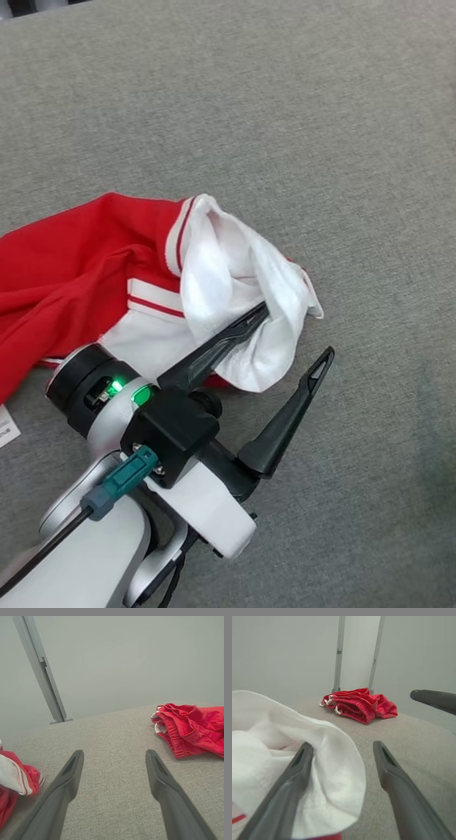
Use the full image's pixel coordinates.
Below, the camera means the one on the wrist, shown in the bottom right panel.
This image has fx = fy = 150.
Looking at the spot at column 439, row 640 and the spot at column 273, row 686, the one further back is the spot at column 439, row 640.
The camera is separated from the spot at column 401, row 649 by 102.4 cm.
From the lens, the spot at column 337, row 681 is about 118.2 cm away.
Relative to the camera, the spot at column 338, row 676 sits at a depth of 117.7 cm.
